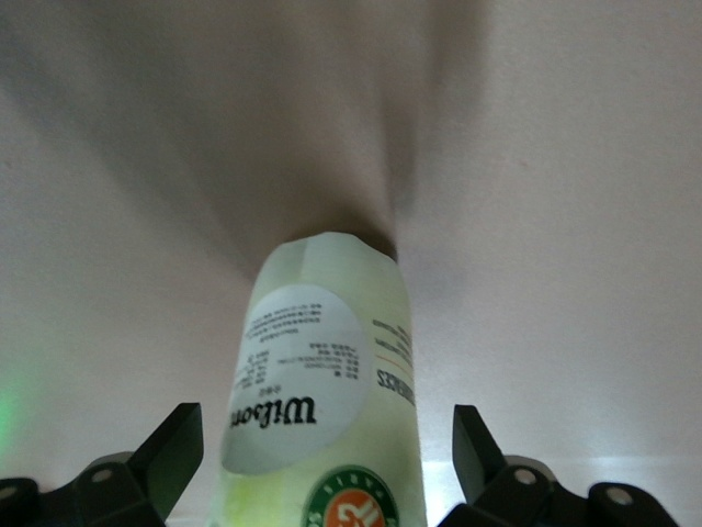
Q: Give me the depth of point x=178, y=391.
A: 31cm
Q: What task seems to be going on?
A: The gripper seems to be reaching for a tube-shaped container lying between its fingers.
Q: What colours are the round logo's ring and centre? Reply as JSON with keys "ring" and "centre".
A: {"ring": "green", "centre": "orange"}
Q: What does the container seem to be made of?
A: Translucent plastic
